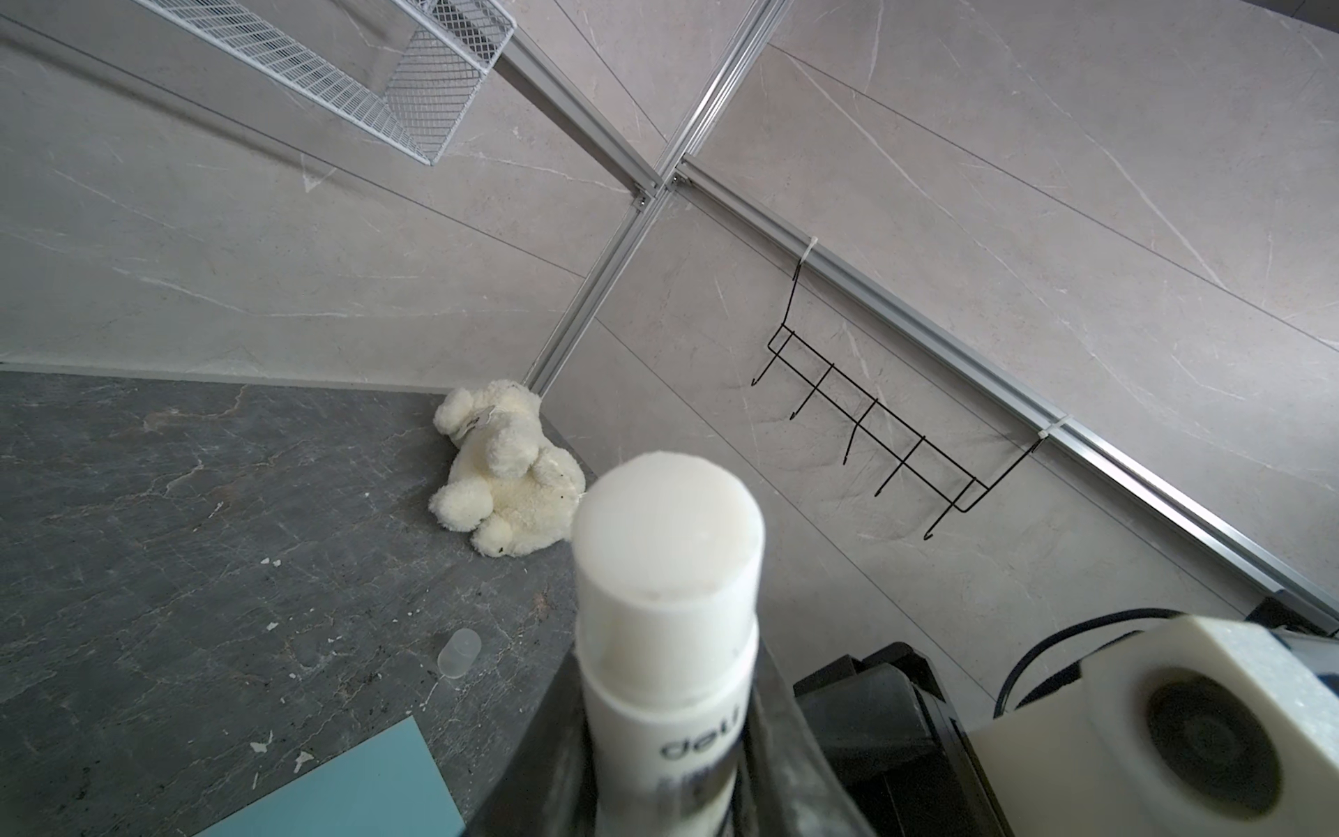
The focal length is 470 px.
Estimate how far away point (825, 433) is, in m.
0.69
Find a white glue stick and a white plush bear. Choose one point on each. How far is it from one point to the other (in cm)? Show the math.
White glue stick: at (662, 794), depth ~ 6.5 cm
White plush bear: at (513, 489), depth ~ 50.0 cm
Gap across the image ~ 17.1 cm
Depth gap = 50.0 - 6.5 = 43.5 cm
Distance = sqrt(gap across the image**2 + depth gap**2) = sqrt(17.1**2 + 43.5**2) = 46.7 cm
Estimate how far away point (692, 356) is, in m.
0.79
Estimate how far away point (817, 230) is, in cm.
70.8
